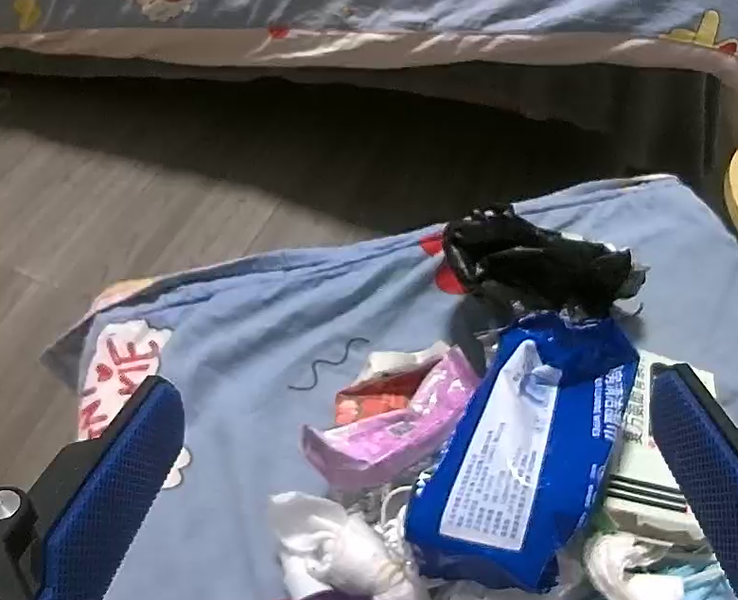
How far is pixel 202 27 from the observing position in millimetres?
753

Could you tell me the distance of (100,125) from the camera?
101.9cm

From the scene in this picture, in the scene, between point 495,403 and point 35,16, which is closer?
point 495,403

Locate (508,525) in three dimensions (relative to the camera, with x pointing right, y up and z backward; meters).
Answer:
(0.055, -0.095, -0.225)

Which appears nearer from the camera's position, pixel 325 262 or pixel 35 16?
pixel 325 262

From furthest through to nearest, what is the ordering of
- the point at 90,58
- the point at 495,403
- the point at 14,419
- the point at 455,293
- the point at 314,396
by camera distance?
the point at 90,58, the point at 14,419, the point at 455,293, the point at 314,396, the point at 495,403

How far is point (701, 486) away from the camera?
3.39 inches

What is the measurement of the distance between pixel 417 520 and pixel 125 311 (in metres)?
0.277

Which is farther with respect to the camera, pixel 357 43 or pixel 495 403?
pixel 357 43

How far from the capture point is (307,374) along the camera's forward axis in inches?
14.97

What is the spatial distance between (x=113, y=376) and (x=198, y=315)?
7.6cm

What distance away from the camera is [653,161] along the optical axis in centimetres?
66.8

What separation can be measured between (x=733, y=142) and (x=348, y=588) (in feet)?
3.379

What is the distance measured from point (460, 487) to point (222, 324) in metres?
0.214

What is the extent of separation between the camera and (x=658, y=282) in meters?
0.407

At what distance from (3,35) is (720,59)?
4.051 ft

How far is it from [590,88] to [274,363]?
51.1 cm

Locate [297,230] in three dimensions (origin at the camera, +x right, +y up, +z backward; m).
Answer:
(-0.101, 0.096, -0.812)

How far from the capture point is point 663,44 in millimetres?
461

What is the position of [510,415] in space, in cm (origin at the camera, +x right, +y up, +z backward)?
(6.5, -5.5, -26.4)

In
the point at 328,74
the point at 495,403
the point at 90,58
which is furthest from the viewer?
the point at 90,58

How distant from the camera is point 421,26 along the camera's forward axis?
0.619 m

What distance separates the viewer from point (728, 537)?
7.5 centimetres
